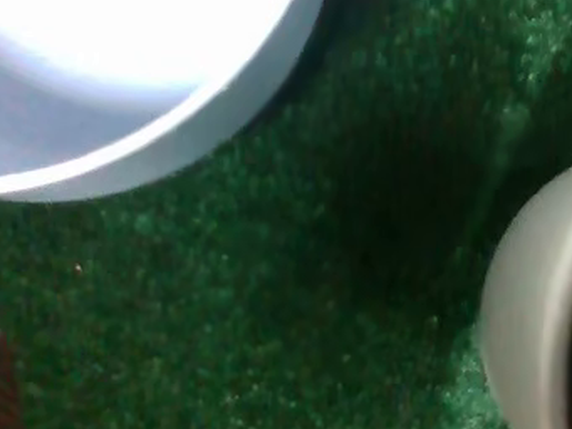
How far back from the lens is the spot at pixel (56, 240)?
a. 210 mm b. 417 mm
a
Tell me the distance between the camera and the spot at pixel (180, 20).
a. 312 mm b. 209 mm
b
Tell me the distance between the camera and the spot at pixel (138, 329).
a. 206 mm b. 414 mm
a
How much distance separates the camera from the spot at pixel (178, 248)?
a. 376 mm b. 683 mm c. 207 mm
c
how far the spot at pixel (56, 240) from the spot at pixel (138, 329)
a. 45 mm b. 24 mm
b
